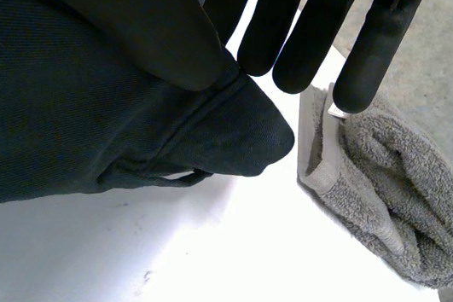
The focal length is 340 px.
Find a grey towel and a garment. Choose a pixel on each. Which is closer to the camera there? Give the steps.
Grey towel: pixel (376, 171), depth ≈ 30.8 cm
Garment: pixel (75, 121), depth ≈ 8.4 cm
Comparison: 8.4 < 30.8
Answer: garment
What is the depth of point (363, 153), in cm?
29.7
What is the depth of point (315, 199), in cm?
27.8
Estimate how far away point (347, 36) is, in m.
0.664
